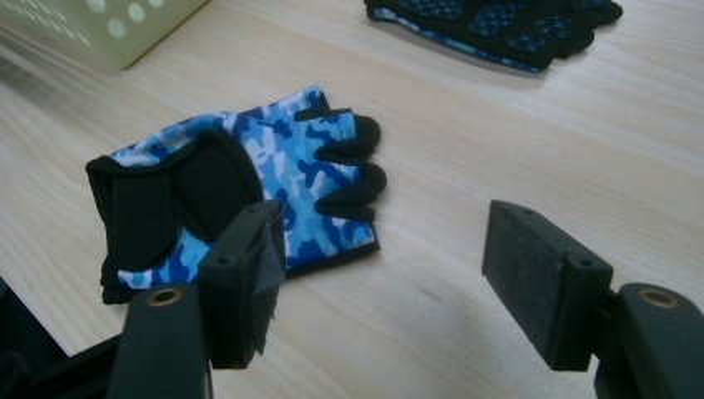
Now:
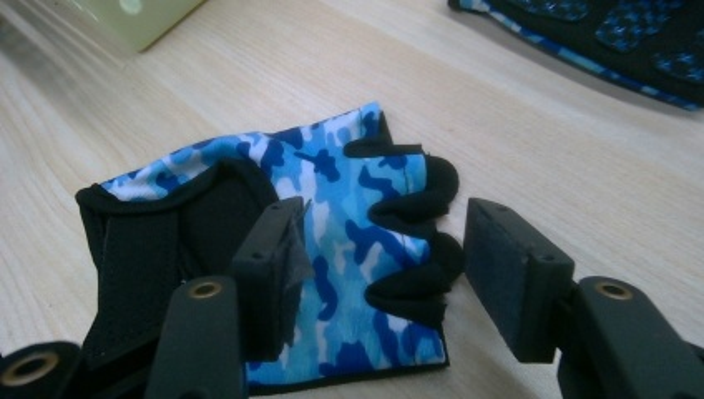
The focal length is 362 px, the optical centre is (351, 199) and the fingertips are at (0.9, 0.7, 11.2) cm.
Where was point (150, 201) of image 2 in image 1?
[146, 167]
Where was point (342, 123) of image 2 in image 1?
[292, 100]
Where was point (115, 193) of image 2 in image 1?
[119, 161]
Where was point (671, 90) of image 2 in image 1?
[519, 59]
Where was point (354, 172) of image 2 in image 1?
[302, 129]
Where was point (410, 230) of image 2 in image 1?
[344, 161]
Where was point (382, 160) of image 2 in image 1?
[322, 119]
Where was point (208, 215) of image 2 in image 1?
[193, 174]
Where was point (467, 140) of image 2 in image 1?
[386, 106]
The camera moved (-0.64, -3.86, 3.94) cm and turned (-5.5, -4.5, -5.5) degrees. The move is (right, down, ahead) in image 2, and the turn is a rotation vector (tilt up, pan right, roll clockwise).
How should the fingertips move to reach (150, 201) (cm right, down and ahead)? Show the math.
Match in image 1: (146, 167)
Lens distortion: small
Without the rotation = (146, 167) rotated by (5.5, 4.5, 5.5) degrees = (185, 116)
Parallax in y = 116 - 201 = -85 px
Pixels from centre = 116 - 199 = -83 px
Depth = (focal length * move down - pixels from centre * move ahead) / parallax = (362 * (-3.86) - (-83) * 3.94) / (-85) = (-1397.32 - (-327.02)) / (-85) = -1070.3 / (-85) = 12.6 cm
Right of the camera = (x - centre x) * depth / focal length = (150 - 351) * 12.6 / 362 = -7.0 cm
Down from the camera = (y - centre y) * depth / focal length = (201 - 199) * 12.6 / 362 = 0.1 cm
From the fingertips = (right, down, depth) - fingertips = (-7.0, 0.1, 12.6) - (0.9, 0.7, 11.2) = (-7.9, -0.6, 1.4) cm
Would closing now pinch that exact spot? no
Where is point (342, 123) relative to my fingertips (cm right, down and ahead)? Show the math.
Match in image 1: (292, 100)
Lens distortion: small
Without the rotation = (292, 100) rotated by (5.5, 4.5, 5.5) degrees = (331, 59)
Parallax in y = 59 - 123 = -64 px
Pixels from centre = 59 - 199 = -140 px
Depth = (focal length * move down - pixels from centre * move ahead) / parallax = (362 * (-3.86) - (-140) * 3.94) / (-64) = (-1397.32 - (-551.6)) / (-64) = -845.72 / (-64) = 13.2 cm
Right of the camera = (x - centre x) * depth / focal length = (342 - 351) * 13.2 / 362 = -0.3 cm
Down from the camera = (y - centre y) * depth / focal length = (123 - 199) * 13.2 / 362 = -2.8 cm
From the fingertips = (right, down, depth) - fingertips = (-0.3, -2.8, 13.2) - (0.9, 0.7, 11.2) = (-1.2, -3.5, 2.0) cm
Would closing now pinch that exact spot? no
